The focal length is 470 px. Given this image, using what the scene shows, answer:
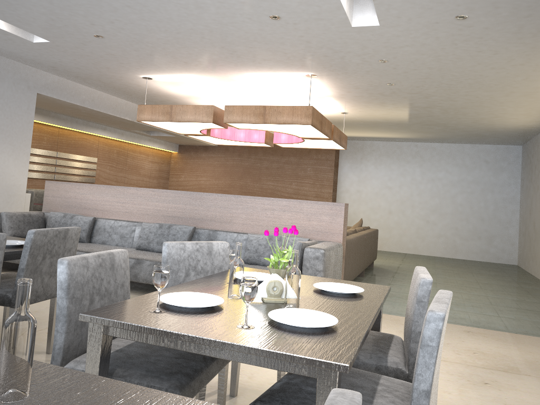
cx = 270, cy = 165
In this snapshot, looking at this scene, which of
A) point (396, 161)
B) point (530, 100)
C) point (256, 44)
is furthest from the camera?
point (396, 161)

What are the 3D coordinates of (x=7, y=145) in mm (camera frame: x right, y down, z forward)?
(-3327, -254, 5912)

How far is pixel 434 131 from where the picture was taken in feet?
29.0

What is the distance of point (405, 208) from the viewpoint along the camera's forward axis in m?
10.5

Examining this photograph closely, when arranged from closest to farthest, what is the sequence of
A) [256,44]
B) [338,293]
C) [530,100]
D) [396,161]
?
[338,293]
[256,44]
[530,100]
[396,161]

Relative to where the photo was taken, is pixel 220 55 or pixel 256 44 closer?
pixel 256 44

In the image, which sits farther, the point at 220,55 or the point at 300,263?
the point at 220,55

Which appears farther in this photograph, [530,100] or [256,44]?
[530,100]

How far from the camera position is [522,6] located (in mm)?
3319

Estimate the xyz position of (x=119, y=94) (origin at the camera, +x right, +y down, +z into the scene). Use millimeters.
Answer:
(-2446, -1169, 7601)

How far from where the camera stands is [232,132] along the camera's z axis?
25.4 ft

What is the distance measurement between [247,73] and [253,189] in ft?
18.9

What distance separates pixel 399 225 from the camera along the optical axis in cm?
1051

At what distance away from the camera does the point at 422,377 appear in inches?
44.8

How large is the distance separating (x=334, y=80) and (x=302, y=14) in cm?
204

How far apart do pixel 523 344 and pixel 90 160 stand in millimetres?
7942

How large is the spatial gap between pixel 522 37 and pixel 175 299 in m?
3.68

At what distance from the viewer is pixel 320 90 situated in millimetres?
6304

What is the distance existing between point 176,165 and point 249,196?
735 centimetres

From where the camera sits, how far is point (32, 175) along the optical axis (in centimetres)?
786

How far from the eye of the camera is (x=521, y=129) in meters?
8.01

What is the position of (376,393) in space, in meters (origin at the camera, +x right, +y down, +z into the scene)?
(0.31, 0.66, 1.36)

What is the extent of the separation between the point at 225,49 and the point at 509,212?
7.73m
